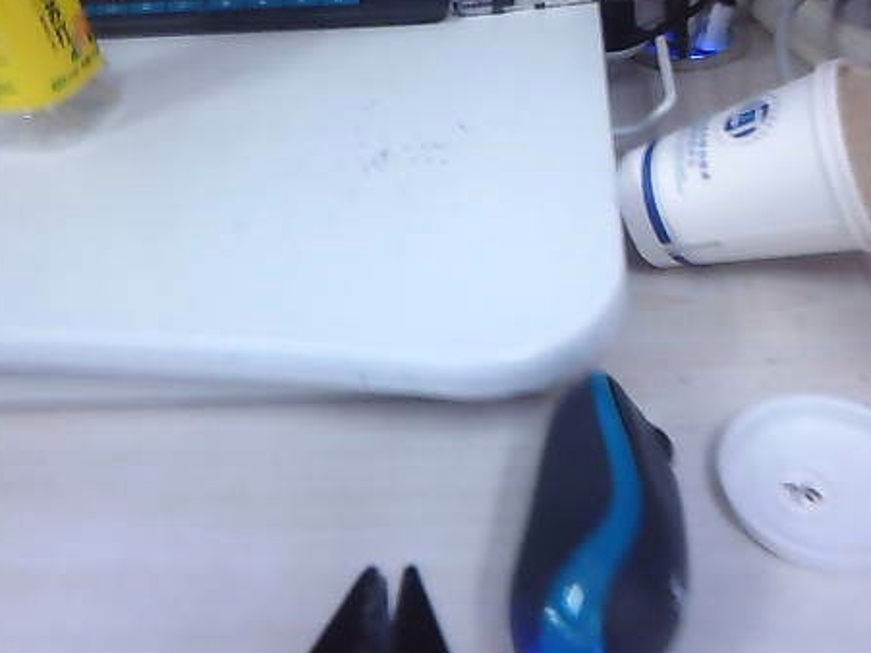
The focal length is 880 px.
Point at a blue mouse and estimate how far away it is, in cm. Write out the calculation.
Pixel: (597, 590)
Endpoints: (528, 524), (686, 561)
Span in pixels = sqrt((686 - 528)^2 + (561 - 524)^2) = 162 px
True span ≈ 4.3 cm
Depth = focal length * true span / span in pixels = 880 * 4.3 / 162 = 23.4 cm
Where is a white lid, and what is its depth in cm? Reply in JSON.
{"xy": [829, 483], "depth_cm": 29.0}
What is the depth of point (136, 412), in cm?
35.2
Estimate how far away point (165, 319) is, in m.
0.308
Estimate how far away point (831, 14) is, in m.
0.483
